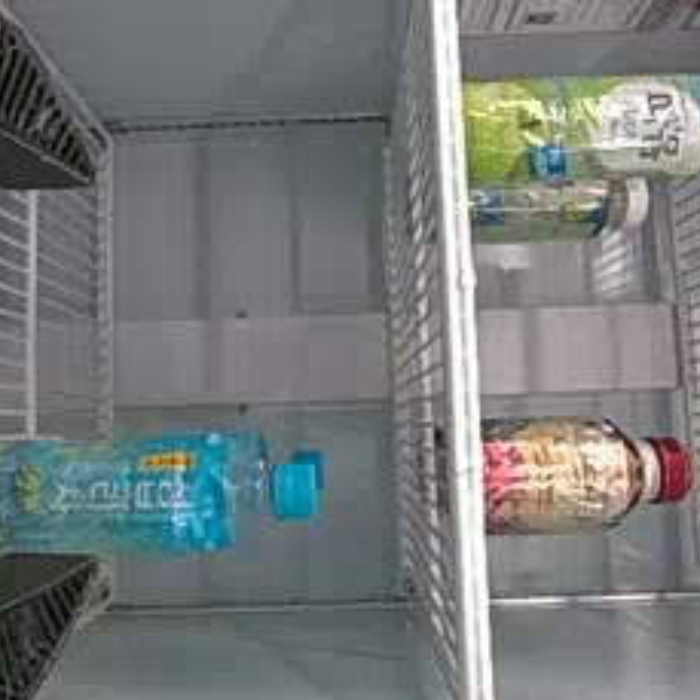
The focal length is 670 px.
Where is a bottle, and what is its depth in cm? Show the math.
Position in the image: (142, 496)
Opposite edges: (117, 445), (121, 552)
Size in the image = sqrt((121 - 117)^2 + (552 - 445)^2) = 107 px
Real size ≈ 5.6 cm
Depth = focal length * real size / size in the image = 670 * 5.6 / 107 = 35.1 cm
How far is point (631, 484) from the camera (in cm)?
35.7
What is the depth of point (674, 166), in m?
0.349
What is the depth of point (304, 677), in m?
0.447
